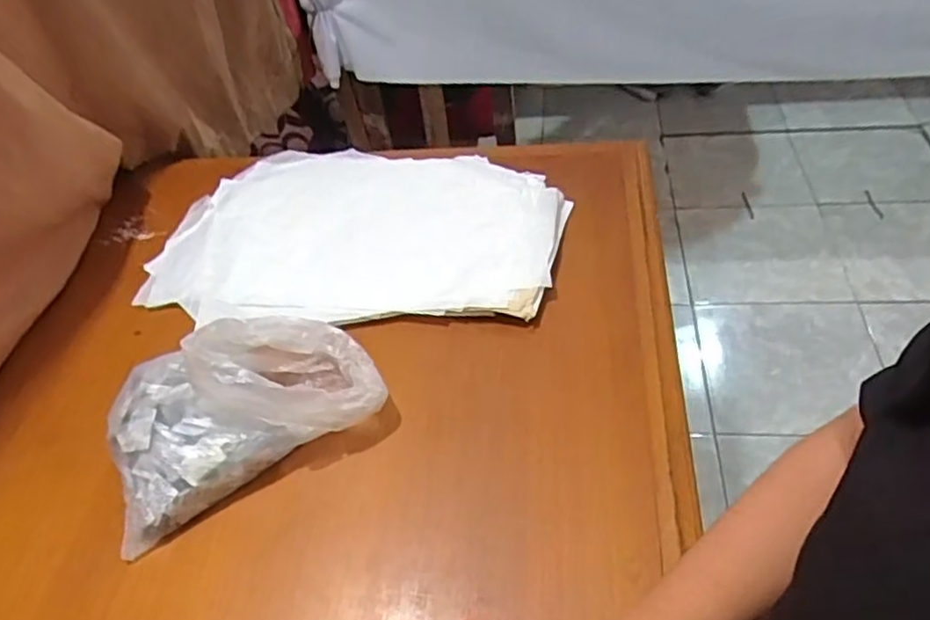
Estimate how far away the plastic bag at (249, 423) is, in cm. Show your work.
Opposite edges: (120, 547), (386, 384)
Real span ≈ 30.3 cm
Apparent span = √((386 - 120)² + (547 - 384)²) = 312 px
Focal length ≈ 690 px
Depth = focal length · real span / apparent span = 690 · 30.3 / 312 = 67.0 cm
